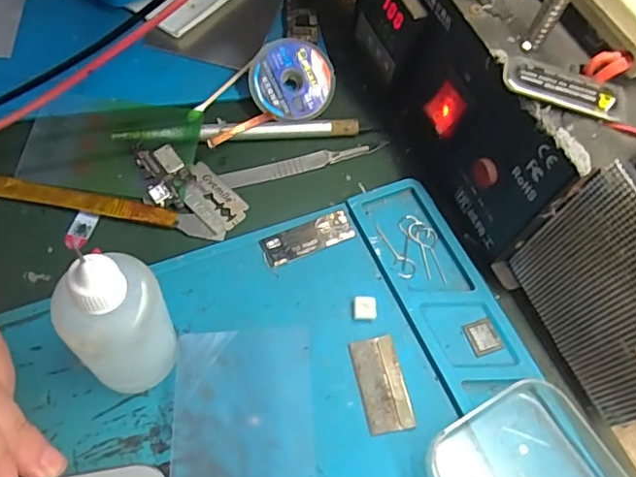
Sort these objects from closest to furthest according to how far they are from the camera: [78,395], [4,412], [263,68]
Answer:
[4,412] → [78,395] → [263,68]

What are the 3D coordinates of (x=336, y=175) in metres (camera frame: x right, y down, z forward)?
(0.009, -0.033, 0.283)

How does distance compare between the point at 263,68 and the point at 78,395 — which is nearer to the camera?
the point at 78,395

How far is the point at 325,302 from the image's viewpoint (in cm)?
24.7

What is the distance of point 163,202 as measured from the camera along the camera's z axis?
26.2 cm

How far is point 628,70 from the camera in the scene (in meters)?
0.203

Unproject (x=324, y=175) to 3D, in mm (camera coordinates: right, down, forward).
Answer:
(3, -33, 283)

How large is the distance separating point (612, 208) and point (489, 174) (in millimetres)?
49

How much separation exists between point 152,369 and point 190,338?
2.2cm

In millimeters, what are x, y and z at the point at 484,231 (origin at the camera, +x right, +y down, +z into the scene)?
(75, -4, 254)

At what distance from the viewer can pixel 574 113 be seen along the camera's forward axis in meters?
0.201

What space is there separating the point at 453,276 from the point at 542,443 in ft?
0.254

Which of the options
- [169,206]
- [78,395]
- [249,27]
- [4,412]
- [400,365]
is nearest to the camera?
[4,412]

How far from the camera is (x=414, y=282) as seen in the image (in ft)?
0.842

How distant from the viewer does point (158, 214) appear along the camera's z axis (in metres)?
0.258

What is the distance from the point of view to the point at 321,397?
228mm

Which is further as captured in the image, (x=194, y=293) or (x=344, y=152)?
(x=344, y=152)

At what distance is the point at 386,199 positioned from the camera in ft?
0.906

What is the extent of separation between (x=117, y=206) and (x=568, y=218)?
0.196 meters

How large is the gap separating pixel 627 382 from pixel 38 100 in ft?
0.900

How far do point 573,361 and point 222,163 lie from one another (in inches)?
7.31

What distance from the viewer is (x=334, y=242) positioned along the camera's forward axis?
26.2 centimetres
